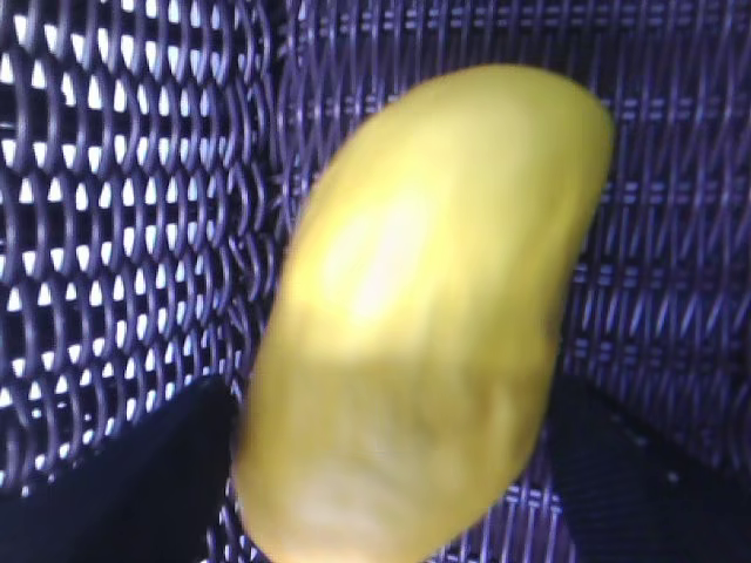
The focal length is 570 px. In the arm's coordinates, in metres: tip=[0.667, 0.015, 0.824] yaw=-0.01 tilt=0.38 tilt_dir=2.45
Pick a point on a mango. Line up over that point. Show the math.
Mango: at (423, 317)
Where the gripper would land: (389, 420)
Gap right in the picture ≈ 0.009 m
Gap up in the picture ≈ 0.025 m
Picture right, in the arm's axes = (cos(yaw), sin(yaw)) = (cos(-0.01), sin(-0.01)) = (1.000, -0.010)
Picture up, in the arm's axes = (-sin(yaw), cos(yaw)) = (0.010, 1.000)
Move = gap right × picture right + gap up × picture up = 0.009 × (1.000, -0.010) + 0.025 × (0.010, 1.000) = (0.009, 0.025) m
New position = tip + move = (0.667, 0.015) + (0.009, 0.025) = (0.676, 0.040) m
Length of the move = √(0.009² + 0.025²) = 0.027 m
Lined up before the move (within 0.02 m)? 0.027 ≥ 0.02, so no
